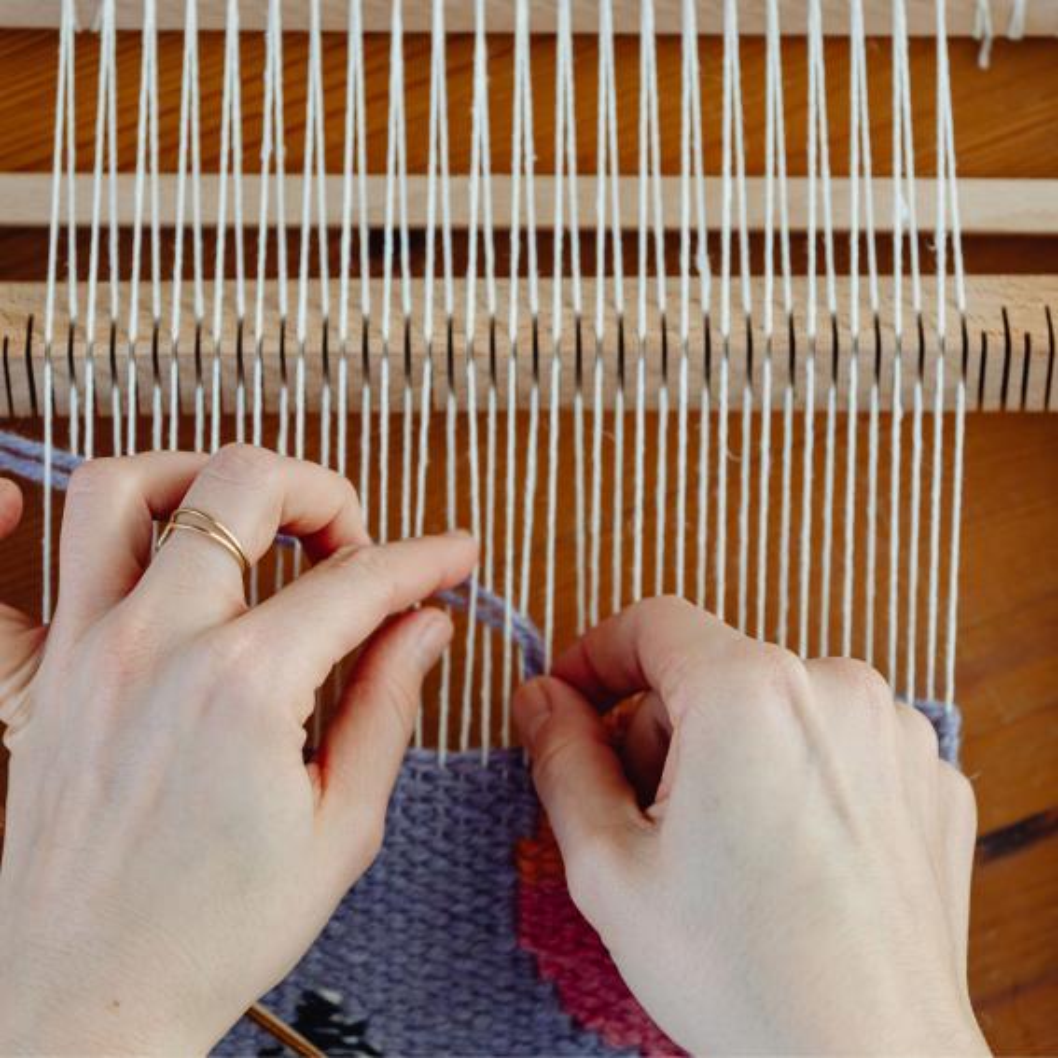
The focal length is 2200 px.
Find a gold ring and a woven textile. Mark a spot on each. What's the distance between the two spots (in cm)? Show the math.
Gold ring: at (206, 529), depth ≈ 45.7 cm
Woven textile: at (471, 932), depth ≈ 53.3 cm
Gap across the image ≈ 11.1 cm
Depth gap = 53.3 − 45.7 = 7.6 cm
Straight-line distance = √(gap across the image² + depth gap²) = √(11.1² + 7.6²) = 13.5 cm
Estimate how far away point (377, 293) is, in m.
0.53
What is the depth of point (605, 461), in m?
0.57
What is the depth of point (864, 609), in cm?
57.3
